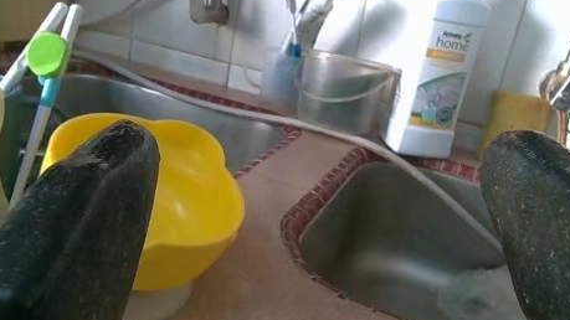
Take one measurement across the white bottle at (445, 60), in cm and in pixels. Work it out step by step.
True size ≈ 6.9 cm
Edges: (412, 51), (471, 68)
Size in the image = √((471 − 412)² + (68 − 51)²) = 61 px
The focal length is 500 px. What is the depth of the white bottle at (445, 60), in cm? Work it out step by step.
Depth = focal length × true size ÷ size in the image = 500 × 6.9 ÷ 61 = 56.6 cm
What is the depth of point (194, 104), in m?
0.691
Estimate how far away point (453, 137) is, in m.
0.588
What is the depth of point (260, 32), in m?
0.733
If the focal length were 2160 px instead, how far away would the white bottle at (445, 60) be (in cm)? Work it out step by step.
Depth = focal length × true size ÷ size in the image = 2160 × 6.9 ÷ 61 = 244.3 cm
